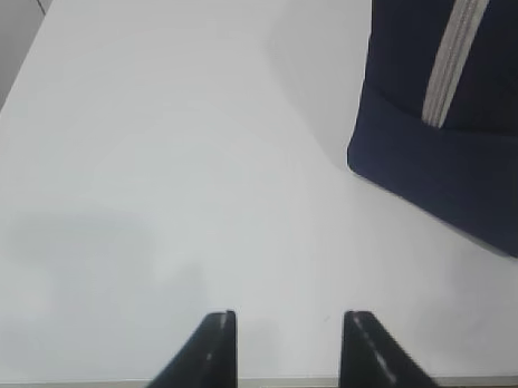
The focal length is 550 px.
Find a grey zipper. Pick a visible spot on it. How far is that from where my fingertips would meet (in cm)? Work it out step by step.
Where the fingertips would meet: at (290, 369), depth ≈ 12.0 cm
Grey zipper: at (475, 8), depth ≈ 22.4 cm
Ahead = object depth - fingertip depth = 22.4 - 12.0 = 10.4 cm
Right of the fingertips ≈ 7.7 cm
Down from the fingertips ≈ -11.6 cm
Straight-line distance = sqrt(ahead^2 + right^2 + down^2) = sqrt(10.4^2 + 7.7^2 + (-11.6)^2) = 17.4 cm
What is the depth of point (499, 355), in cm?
29.2
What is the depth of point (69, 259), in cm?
35.1
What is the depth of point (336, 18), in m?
0.481
